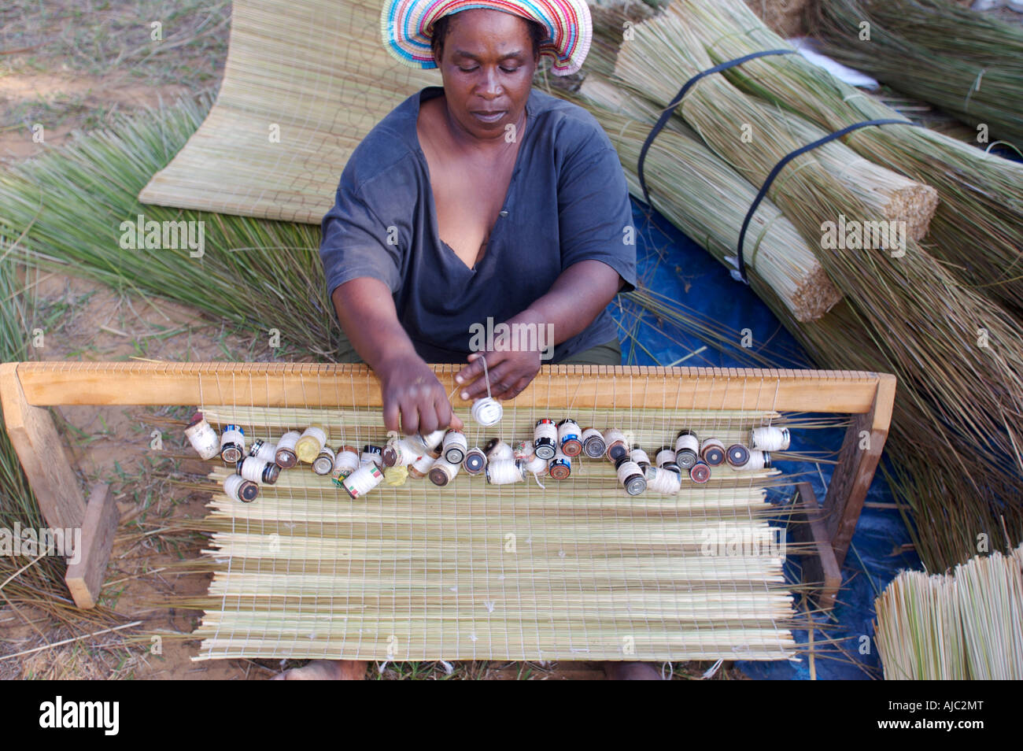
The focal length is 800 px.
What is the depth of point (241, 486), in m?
1.979
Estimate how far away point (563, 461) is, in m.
1.942
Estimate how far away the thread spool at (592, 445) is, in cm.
192.8
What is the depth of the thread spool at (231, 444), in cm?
195.8
